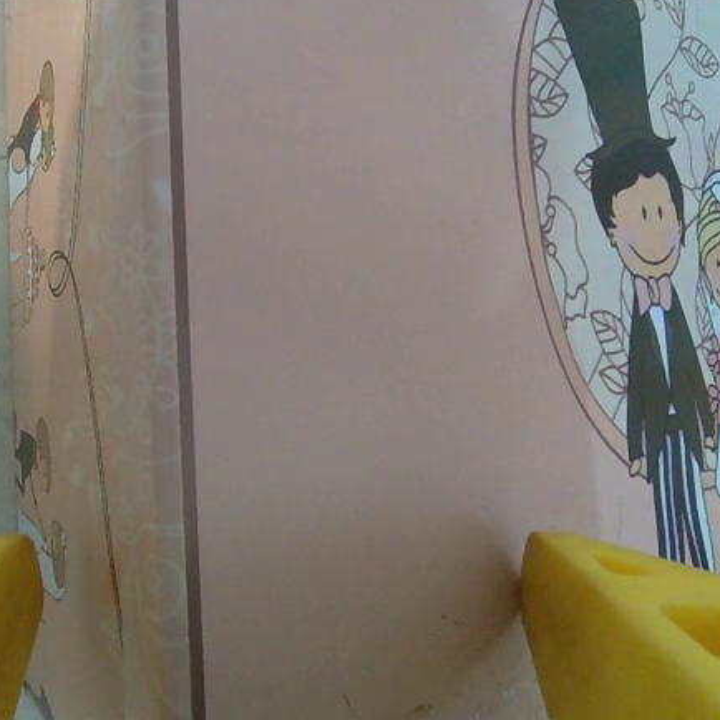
Input: Are the gripper and the pink tin seen at (382, 340) aligned to within 0.6 inches? Answer in JSON.
Output: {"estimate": false}
